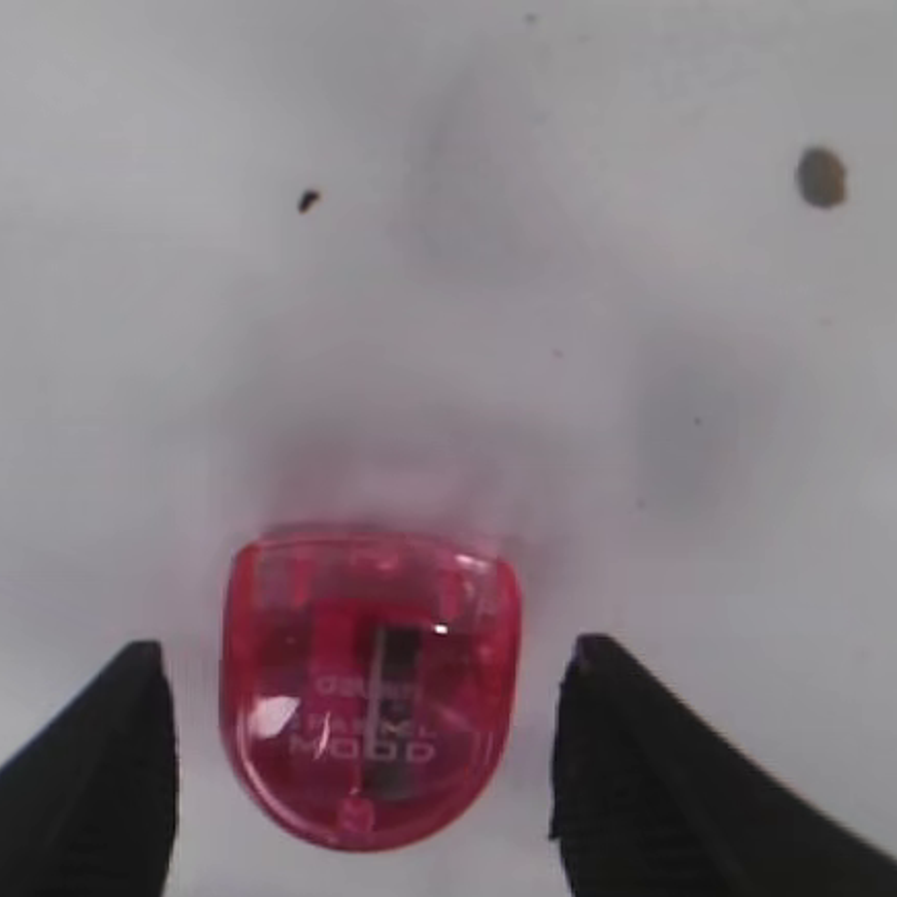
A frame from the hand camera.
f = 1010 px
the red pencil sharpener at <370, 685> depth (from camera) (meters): 0.121
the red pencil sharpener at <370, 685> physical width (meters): 0.037
